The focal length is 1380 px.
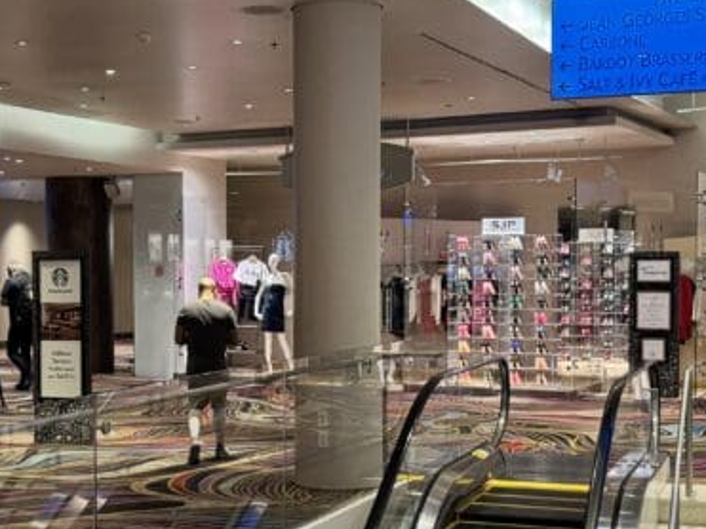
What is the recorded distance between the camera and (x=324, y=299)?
33.5ft

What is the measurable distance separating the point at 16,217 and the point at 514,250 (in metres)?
13.0

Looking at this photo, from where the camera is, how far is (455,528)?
8.91 meters

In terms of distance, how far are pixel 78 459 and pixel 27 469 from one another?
42 centimetres

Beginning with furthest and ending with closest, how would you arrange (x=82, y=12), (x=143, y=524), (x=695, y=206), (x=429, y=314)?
(x=429, y=314), (x=695, y=206), (x=82, y=12), (x=143, y=524)

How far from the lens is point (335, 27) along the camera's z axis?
10251 mm

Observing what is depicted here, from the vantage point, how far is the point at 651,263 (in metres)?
13.4

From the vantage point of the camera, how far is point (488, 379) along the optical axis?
10.0 m

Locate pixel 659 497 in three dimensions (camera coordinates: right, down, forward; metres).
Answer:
(1.95, 1.50, 8.94)

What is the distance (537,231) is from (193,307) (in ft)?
35.8

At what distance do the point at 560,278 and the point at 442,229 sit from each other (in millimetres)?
3579

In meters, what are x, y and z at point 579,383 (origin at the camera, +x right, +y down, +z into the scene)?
(2.68, 1.42, 16.60)

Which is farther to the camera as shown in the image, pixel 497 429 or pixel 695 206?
pixel 695 206

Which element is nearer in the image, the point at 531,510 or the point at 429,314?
the point at 531,510

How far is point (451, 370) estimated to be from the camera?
924 centimetres

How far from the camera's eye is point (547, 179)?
2239 cm

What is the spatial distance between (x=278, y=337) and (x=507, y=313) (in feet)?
10.2

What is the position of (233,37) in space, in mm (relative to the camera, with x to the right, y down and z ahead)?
(-1065, -2003, 12193)

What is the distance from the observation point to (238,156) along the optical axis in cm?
2157

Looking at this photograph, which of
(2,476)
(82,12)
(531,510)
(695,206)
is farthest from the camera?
(695,206)

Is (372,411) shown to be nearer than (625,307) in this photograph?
Yes

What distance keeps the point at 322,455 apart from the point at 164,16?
14.8ft

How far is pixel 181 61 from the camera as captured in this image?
13598 millimetres
